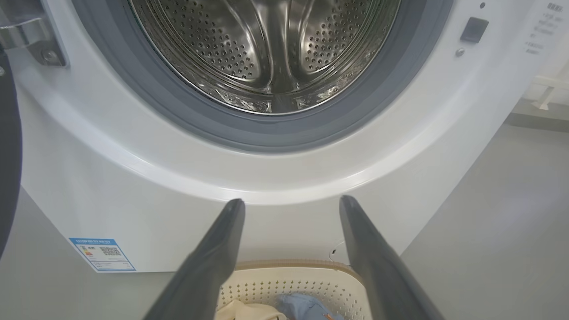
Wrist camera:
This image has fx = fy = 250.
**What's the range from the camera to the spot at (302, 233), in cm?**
The estimated depth of the spot at (302, 233) from the camera is 40 cm.

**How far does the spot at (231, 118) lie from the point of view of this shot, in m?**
Relative to the camera, the spot at (231, 118) sits at a depth of 0.30 m.

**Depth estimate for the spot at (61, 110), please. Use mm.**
Relative to the camera, the spot at (61, 110) sits at a depth of 237 mm.

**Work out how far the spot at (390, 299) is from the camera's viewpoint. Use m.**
Measured from the camera, the spot at (390, 299) is 0.06 m away.

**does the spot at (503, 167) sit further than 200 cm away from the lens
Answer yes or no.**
no

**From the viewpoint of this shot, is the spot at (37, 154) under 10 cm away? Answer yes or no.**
no

